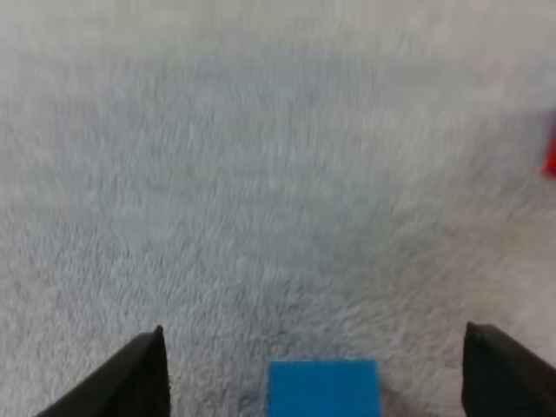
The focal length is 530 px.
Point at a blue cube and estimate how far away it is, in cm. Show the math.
Location: (323, 387)
Edge pixels: (268, 388), (379, 388)
Apparent span = 379 - 268 = 111 px
Physical span ≈ 3.8 cm
Depth = focal length · physical span / apparent span = 530 · 3.8 / 111 = 18.1 cm
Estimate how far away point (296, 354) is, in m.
0.231
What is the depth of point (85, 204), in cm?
27.3
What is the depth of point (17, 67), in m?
0.316
